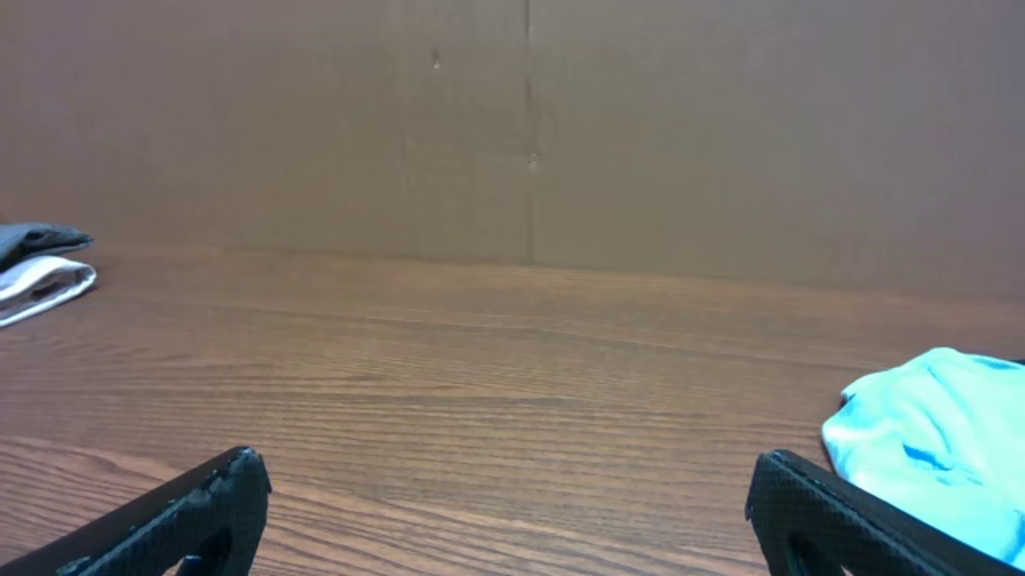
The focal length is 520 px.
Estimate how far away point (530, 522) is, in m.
0.303
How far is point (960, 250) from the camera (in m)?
0.522
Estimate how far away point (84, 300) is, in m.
0.582
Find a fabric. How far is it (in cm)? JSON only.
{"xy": [44, 280], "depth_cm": 55.1}
